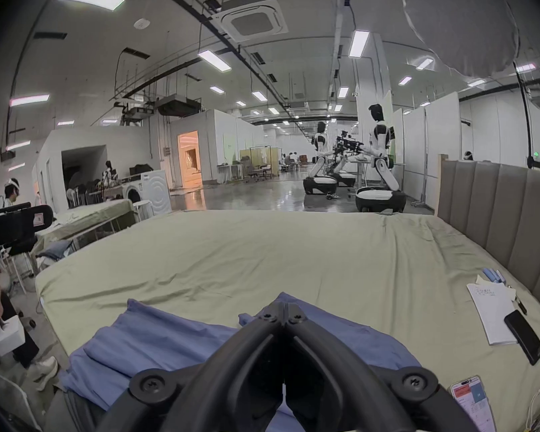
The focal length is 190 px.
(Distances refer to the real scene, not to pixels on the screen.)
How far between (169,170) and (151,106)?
2883mm

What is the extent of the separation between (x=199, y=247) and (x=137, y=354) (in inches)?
19.40

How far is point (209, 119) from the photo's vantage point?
6826 millimetres

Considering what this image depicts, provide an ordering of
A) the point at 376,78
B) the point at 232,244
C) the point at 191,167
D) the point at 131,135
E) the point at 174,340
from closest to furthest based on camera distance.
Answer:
the point at 174,340
the point at 232,244
the point at 376,78
the point at 131,135
the point at 191,167

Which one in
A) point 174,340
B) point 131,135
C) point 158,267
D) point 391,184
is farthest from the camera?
point 131,135

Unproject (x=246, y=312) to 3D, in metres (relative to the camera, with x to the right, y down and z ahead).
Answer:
(-0.053, 0.206, 0.372)

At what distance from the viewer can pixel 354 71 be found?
4.732 meters

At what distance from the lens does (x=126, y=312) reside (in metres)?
0.340

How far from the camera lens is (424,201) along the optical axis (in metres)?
2.599

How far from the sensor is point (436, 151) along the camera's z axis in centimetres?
207.2

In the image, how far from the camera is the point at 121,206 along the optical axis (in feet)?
5.728

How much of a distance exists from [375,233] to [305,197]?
323.1 cm

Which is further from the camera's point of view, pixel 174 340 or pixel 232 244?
pixel 232 244

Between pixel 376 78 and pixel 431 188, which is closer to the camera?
pixel 431 188

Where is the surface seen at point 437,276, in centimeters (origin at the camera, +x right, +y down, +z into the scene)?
(46.7, 16.4, 37.6)

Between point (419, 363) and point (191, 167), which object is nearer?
point (419, 363)

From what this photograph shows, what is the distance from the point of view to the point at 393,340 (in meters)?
0.237

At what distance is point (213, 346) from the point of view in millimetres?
278

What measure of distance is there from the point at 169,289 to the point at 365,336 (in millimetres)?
480

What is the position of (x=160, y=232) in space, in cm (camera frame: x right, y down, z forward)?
(-60.2, 8.2, 93.4)

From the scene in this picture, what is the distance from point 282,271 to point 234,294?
0.156 m

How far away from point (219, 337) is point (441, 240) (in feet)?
2.764

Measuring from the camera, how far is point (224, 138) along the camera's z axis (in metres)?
7.497
